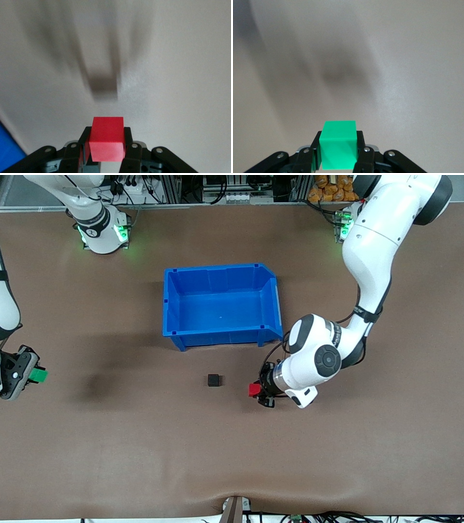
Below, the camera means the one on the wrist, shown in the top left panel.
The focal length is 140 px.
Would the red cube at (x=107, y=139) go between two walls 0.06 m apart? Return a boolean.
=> true
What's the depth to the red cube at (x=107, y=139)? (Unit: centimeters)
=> 12.8
